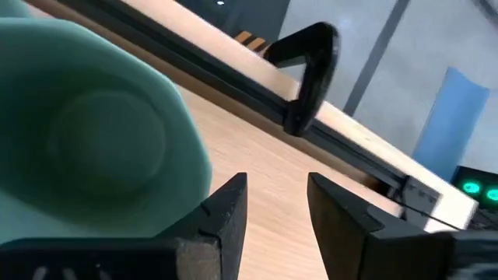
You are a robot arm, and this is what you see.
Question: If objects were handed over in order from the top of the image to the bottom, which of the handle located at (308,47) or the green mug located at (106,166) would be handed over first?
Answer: the handle

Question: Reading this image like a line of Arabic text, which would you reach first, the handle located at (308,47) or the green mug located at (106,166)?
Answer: the handle

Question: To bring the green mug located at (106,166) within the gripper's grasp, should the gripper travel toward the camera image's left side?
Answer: yes

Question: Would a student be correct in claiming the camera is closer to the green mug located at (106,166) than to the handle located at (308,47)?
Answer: yes

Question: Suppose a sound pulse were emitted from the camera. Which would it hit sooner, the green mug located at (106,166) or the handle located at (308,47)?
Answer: the green mug

